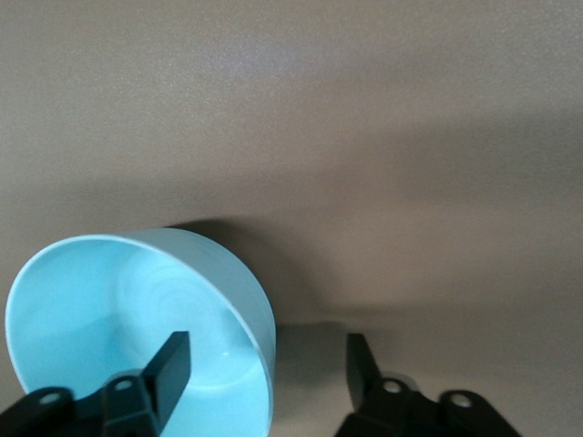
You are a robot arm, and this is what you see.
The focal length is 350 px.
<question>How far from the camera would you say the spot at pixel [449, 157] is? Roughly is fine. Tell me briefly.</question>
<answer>It's roughly 0.13 meters from the lens.</answer>
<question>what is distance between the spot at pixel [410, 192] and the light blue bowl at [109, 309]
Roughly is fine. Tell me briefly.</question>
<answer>~0.16 meters</answer>
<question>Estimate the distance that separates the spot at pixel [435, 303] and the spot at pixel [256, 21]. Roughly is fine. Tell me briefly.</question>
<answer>approx 0.14 meters</answer>
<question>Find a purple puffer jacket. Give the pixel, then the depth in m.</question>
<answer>I'd need a view that shows the purple puffer jacket, and this one doesn't.</answer>
